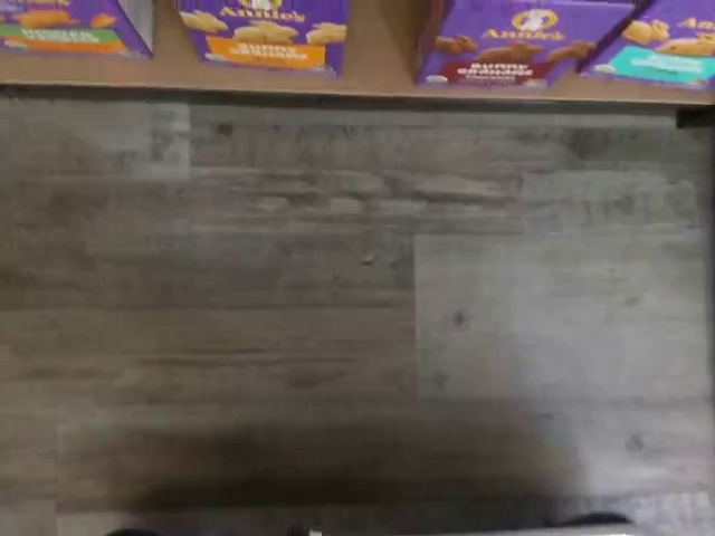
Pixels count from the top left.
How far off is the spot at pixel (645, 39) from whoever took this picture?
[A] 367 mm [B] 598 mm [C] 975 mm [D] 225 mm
[B]
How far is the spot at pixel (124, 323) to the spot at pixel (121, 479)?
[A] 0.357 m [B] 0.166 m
[B]
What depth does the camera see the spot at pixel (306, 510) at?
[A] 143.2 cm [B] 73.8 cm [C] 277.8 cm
[B]
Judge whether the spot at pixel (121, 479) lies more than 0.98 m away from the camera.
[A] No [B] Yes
[A]
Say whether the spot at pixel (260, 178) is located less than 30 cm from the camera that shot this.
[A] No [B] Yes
[A]
